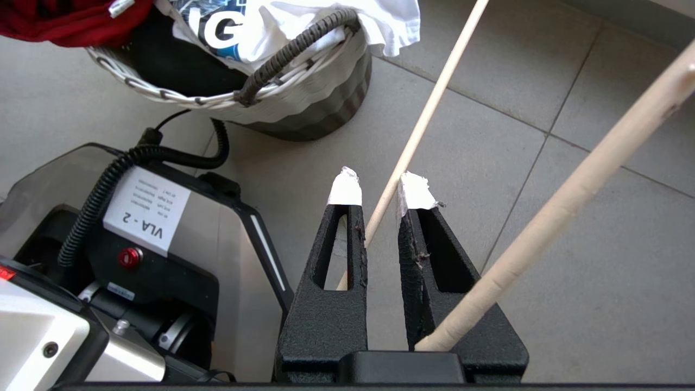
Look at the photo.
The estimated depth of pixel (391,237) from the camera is 27.1 in.
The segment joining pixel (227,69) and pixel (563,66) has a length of 24.0 in.
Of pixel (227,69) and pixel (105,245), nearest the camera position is pixel (227,69).
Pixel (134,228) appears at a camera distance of 18.7 in.
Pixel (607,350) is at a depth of 25.7 in.
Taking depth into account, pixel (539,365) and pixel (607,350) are 4.9 in apart.
